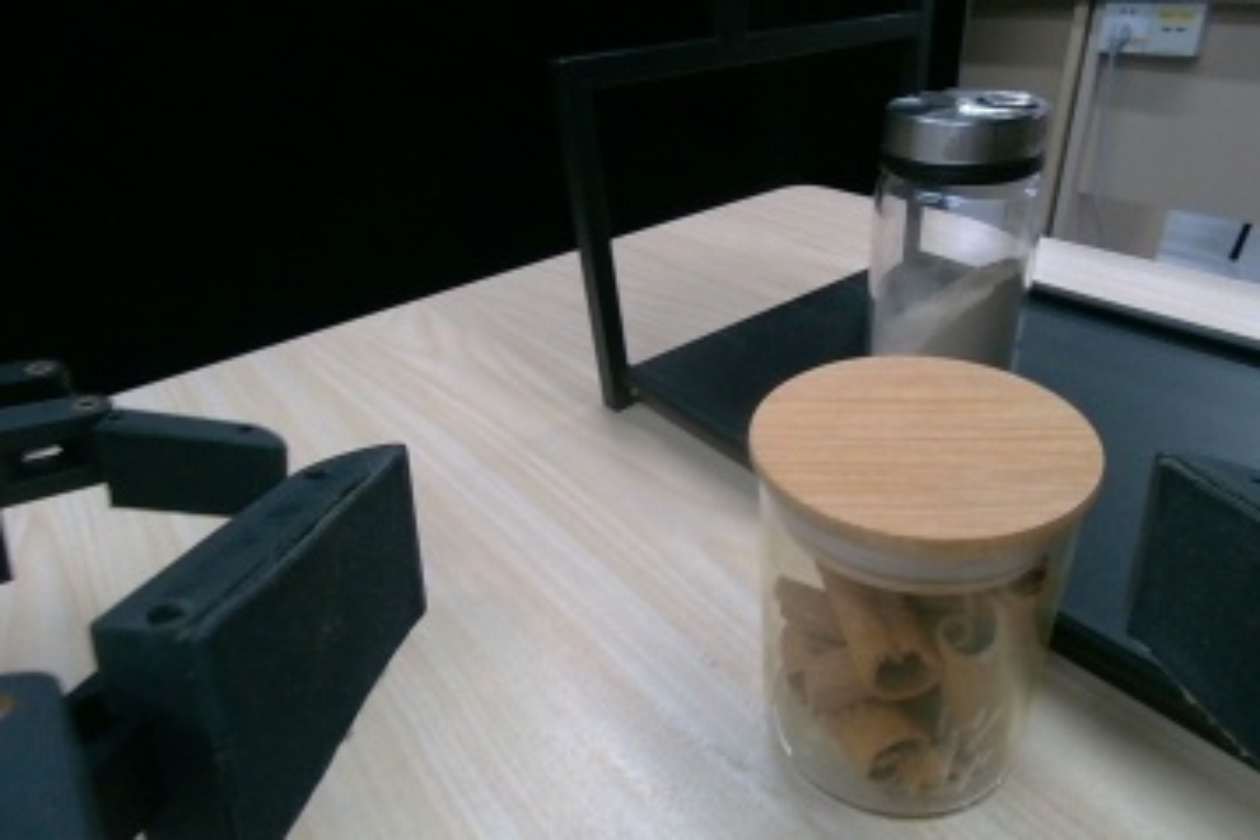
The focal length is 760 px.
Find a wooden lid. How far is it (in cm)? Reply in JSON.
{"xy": [929, 456], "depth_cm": 14.1}
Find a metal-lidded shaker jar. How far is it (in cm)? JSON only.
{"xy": [950, 225], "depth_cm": 25.2}
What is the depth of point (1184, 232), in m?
2.194
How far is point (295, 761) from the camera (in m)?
0.069
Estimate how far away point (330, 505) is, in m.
0.075
